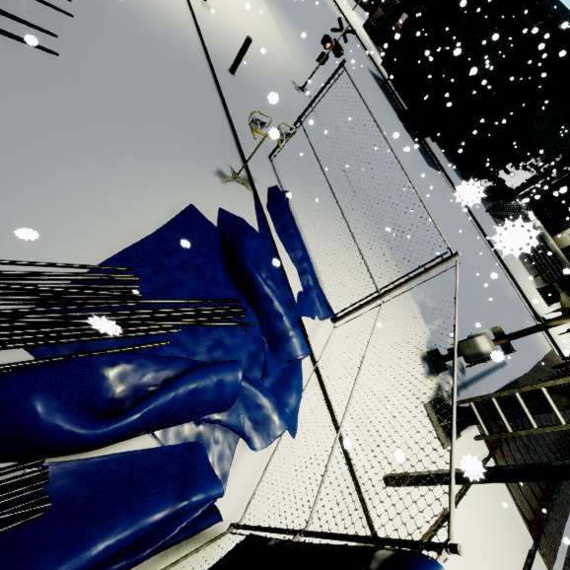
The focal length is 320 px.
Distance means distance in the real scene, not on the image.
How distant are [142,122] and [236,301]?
182 inches

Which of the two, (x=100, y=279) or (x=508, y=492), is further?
(x=508, y=492)

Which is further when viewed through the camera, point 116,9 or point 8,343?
point 116,9

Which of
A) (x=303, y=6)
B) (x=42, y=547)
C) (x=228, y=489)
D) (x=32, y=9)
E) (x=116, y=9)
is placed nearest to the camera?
(x=42, y=547)

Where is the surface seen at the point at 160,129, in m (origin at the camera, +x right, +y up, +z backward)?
(-2.89, 3.58, -7.16)

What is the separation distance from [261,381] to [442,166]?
25279 millimetres

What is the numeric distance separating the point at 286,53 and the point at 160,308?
49.2ft

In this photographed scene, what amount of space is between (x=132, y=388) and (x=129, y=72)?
294 inches

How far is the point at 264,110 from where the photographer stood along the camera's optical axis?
10531 mm

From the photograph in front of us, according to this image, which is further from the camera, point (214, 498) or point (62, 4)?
point (62, 4)

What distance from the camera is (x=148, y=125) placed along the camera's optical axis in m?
6.97

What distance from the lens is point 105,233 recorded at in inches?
202

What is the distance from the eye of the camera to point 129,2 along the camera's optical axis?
8.88m

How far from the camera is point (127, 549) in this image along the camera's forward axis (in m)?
3.44

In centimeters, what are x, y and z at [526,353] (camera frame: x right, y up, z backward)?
(1200, -342, -1615)

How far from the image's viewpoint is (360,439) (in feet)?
20.7

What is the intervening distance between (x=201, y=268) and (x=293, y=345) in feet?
7.49

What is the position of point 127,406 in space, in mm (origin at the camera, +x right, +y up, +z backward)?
(-2079, -1607, -4120)

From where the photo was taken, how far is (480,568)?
6689mm

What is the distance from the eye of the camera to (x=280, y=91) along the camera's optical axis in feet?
40.0

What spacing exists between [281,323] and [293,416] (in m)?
1.65

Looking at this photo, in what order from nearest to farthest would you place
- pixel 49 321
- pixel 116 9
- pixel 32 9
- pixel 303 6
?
pixel 49 321 → pixel 32 9 → pixel 116 9 → pixel 303 6

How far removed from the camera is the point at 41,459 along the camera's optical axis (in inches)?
132
